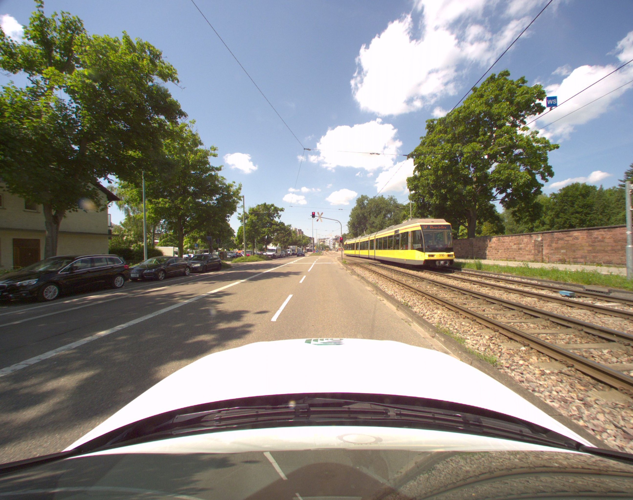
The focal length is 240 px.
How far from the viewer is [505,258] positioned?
19007 millimetres

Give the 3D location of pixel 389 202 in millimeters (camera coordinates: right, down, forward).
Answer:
(20776, -13900, 72259)

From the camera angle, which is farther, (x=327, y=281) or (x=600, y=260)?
(x=600, y=260)

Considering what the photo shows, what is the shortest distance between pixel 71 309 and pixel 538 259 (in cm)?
2372

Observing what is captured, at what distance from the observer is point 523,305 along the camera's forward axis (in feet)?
19.1

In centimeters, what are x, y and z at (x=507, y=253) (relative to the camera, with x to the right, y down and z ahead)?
(1484, 39, 1882)

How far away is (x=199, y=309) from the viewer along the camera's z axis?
6.21 m

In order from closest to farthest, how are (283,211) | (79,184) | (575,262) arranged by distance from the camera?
1. (79,184)
2. (575,262)
3. (283,211)

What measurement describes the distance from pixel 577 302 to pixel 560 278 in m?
4.00

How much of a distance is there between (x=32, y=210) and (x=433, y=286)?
26322 millimetres

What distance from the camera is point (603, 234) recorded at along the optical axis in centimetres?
1230

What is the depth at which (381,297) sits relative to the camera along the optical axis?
7561 millimetres

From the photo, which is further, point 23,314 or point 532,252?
point 532,252

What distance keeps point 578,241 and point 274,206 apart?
151 feet

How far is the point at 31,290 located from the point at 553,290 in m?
17.6

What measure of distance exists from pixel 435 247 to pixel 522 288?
8.19 metres

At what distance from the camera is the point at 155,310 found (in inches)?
239

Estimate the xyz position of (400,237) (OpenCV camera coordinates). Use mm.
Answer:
(6088, -872, 18152)

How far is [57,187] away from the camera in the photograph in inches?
406

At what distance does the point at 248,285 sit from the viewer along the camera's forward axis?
10319mm

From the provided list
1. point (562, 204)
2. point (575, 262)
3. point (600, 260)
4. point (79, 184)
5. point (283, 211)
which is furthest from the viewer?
point (562, 204)

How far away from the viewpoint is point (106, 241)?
2091 cm

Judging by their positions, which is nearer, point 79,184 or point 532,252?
point 79,184
